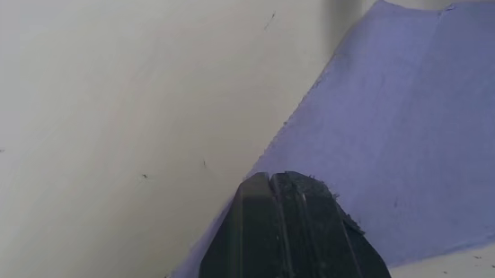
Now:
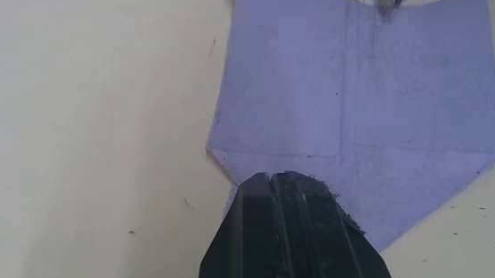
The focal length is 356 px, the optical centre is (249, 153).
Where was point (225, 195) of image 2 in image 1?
hidden
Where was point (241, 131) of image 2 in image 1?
[307, 129]
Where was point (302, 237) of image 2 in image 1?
on the gripper
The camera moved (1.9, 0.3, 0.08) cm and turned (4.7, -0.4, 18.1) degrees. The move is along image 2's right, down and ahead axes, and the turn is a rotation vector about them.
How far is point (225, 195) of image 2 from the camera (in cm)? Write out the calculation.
Same point in image 1: hidden, so can't triangulate
Depth by eye ≈ 10.3 cm
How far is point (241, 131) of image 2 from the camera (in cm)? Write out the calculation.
Same point in image 1: (307, 129)
Lens distortion: small
With the camera's turn undone = (307, 129) rotated by (-4.7, 0.4, -18.1) degrees = (304, 141)
Disparity in x = 304 − 241 = 63 px
Pixels from centre = 304 − 249 = 55 px
Depth = (focal length × move right − pixels from centre × move ahead) / disparity = (356 × 1.9 − 55 × 0.08) / 63 = (676.4 − 4.4) / 63 = 672 / 63 = 10.7 cm
